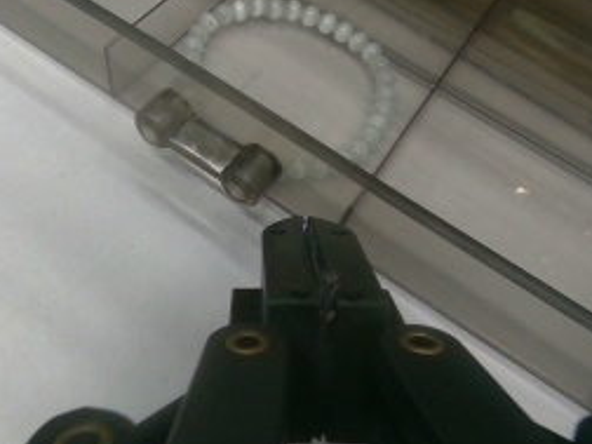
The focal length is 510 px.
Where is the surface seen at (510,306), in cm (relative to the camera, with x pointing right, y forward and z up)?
(4.6, 11.4, -1.8)

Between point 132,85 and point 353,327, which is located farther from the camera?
point 132,85

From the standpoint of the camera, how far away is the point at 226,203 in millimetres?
130

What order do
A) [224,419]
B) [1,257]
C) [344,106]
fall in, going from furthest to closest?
[344,106], [1,257], [224,419]

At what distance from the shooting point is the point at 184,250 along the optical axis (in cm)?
12.1

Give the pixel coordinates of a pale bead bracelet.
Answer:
(367, 52)

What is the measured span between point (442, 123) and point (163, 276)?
9.5 cm

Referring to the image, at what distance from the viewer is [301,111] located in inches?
5.87

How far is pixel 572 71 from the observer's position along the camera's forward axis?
0.17 metres

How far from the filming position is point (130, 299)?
113mm

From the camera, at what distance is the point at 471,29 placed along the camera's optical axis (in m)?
0.18

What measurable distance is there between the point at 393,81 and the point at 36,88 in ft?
0.34

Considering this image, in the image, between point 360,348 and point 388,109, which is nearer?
point 360,348

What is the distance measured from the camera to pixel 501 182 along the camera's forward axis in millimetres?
151

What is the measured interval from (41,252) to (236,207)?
0.05m

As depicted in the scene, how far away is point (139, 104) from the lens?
5.17 inches

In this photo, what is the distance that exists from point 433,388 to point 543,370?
0.248 ft

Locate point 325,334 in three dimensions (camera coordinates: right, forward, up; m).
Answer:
(0.004, 0.074, -0.016)
